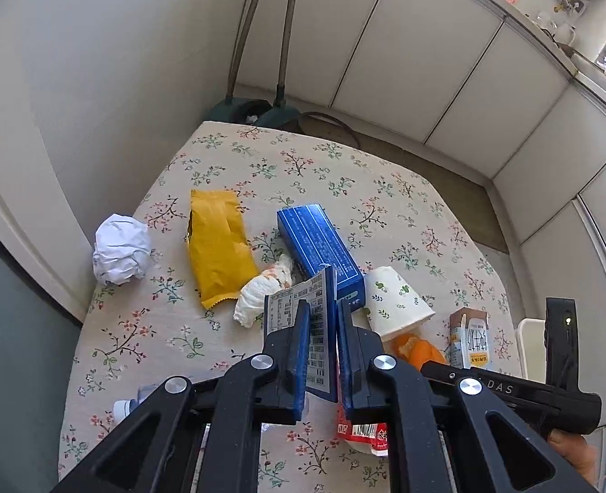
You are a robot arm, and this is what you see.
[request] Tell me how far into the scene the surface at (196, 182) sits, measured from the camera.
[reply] 364 millimeters
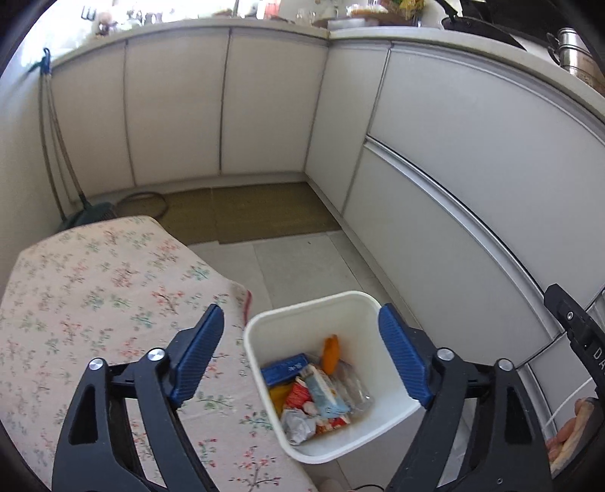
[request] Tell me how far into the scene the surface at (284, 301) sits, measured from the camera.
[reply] 659 millimeters
